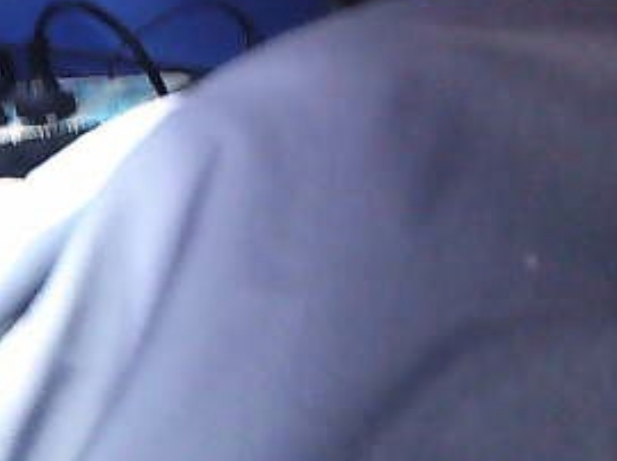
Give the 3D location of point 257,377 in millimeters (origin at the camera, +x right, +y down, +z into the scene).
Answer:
(-10, 29, 205)

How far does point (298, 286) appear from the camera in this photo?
0.716 feet

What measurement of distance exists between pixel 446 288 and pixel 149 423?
6.4 centimetres

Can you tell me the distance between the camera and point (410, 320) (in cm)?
19.9

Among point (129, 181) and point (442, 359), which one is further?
point (129, 181)

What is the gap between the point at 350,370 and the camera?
0.644 ft

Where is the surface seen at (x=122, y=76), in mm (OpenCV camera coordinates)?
(-127, -106, 700)

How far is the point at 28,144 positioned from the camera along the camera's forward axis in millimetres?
588

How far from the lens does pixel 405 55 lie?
260 mm

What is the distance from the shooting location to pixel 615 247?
0.18m

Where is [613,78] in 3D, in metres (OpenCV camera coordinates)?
(0.063, -0.032, 0.226)

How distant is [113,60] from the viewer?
0.70m

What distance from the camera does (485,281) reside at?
0.648ft

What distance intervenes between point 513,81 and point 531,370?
0.263ft

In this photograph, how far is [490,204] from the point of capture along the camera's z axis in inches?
8.26

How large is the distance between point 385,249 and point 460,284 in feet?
0.07

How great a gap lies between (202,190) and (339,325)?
0.07 metres

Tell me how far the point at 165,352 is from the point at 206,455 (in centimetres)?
3.2

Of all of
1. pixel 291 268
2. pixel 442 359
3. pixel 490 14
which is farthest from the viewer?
pixel 490 14

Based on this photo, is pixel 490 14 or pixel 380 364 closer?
pixel 380 364

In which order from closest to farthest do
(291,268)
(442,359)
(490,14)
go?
(442,359)
(291,268)
(490,14)

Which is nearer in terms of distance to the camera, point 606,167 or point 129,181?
point 606,167

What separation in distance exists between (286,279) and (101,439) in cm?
5.0
